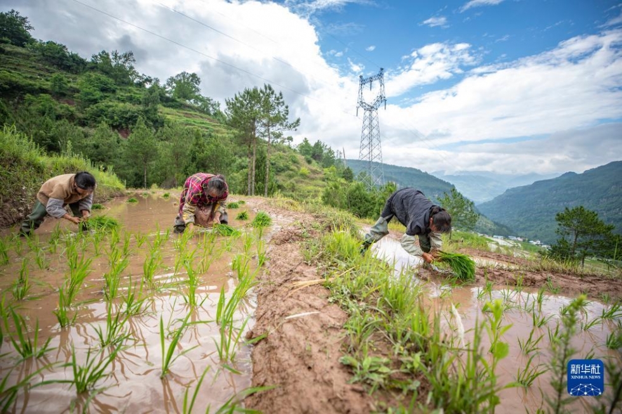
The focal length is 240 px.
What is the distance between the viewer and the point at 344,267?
261cm

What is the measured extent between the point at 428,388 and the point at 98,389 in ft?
5.16

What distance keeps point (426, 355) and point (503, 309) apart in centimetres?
196

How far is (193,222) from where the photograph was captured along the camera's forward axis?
4.64 m

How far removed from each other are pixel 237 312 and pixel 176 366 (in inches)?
26.4

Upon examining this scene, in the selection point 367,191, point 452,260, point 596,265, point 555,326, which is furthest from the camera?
point 367,191

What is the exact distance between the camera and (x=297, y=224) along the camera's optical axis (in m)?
5.19

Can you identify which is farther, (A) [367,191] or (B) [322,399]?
(A) [367,191]

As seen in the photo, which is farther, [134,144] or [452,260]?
[134,144]

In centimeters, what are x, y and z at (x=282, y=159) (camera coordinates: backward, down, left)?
(-5578, -1104, 655)

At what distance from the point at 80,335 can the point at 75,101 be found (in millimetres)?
62738

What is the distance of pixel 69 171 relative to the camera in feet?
22.1

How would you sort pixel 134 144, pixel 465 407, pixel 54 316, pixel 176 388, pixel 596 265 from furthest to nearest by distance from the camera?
pixel 134 144, pixel 596 265, pixel 54 316, pixel 176 388, pixel 465 407

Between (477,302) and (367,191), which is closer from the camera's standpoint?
(477,302)

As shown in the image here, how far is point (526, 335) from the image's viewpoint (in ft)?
6.95

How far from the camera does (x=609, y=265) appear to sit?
4.87 meters

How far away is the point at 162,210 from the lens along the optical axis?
7703 millimetres

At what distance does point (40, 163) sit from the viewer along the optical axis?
18.1 ft

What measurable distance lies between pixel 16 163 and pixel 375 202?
13771 millimetres

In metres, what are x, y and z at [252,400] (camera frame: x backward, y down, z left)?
(-1.20, 0.97, 0.29)

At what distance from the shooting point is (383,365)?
49.4 inches

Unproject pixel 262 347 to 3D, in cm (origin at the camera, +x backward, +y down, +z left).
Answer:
(-154, 90, 31)

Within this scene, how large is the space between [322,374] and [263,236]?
3.56m
